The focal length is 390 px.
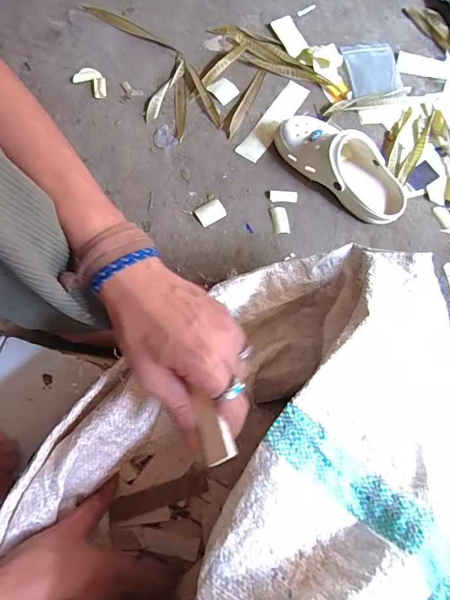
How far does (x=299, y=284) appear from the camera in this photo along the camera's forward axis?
0.433 metres

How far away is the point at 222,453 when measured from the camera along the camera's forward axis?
0.283m

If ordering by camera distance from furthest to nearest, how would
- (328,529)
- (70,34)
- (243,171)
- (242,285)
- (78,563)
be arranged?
(70,34)
(243,171)
(242,285)
(78,563)
(328,529)

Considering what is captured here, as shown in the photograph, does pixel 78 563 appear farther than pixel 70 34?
No

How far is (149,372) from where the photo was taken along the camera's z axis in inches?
11.48

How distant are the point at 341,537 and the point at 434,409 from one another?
0.134 m

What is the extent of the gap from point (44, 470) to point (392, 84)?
78.7 centimetres

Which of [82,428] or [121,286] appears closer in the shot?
[121,286]

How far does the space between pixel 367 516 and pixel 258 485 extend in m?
0.081

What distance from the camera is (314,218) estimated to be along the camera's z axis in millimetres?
617

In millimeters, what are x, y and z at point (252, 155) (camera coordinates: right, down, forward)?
(48, -253, 660)

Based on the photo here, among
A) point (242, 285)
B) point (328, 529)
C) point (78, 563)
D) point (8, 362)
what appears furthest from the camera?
point (8, 362)

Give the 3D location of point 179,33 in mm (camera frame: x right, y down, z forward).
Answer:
(-87, -515, 718)

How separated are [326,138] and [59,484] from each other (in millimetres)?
549

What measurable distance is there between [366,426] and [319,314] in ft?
0.635

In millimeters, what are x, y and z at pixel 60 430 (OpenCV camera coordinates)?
(-134, 105, 346)

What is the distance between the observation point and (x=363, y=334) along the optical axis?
1.020 feet

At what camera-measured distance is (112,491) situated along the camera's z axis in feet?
1.263

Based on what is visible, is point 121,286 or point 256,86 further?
point 256,86

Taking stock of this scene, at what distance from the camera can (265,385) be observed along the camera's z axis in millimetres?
414

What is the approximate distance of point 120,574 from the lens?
33.0cm

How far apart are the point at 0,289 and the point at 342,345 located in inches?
9.53

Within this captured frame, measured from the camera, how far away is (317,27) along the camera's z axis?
712 millimetres
